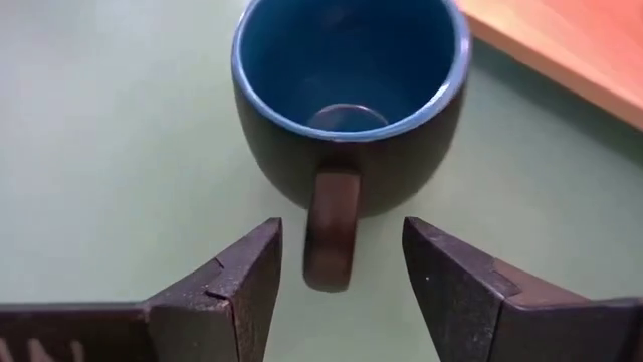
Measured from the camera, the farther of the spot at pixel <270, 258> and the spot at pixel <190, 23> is the spot at pixel <190, 23>.
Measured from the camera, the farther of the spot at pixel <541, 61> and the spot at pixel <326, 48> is the spot at pixel <541, 61>.
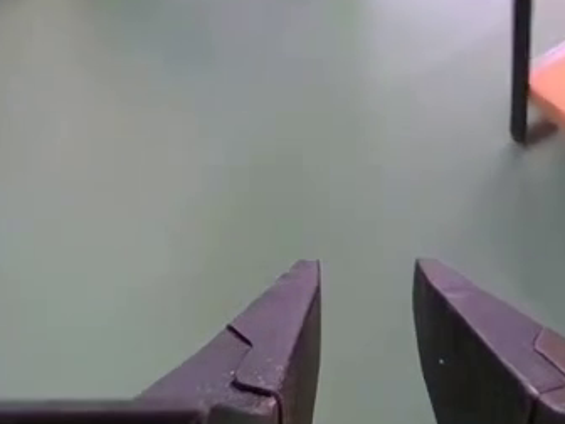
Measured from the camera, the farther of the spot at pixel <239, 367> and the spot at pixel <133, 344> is the spot at pixel <133, 344>.
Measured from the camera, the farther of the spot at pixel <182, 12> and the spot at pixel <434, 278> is the spot at pixel <182, 12>.
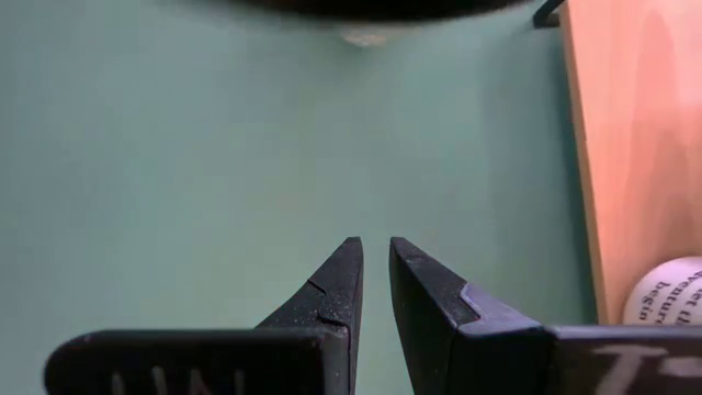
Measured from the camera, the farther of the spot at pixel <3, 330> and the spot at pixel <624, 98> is the spot at pixel <3, 330>.
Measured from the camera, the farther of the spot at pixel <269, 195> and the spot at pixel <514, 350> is the spot at pixel <269, 195>.
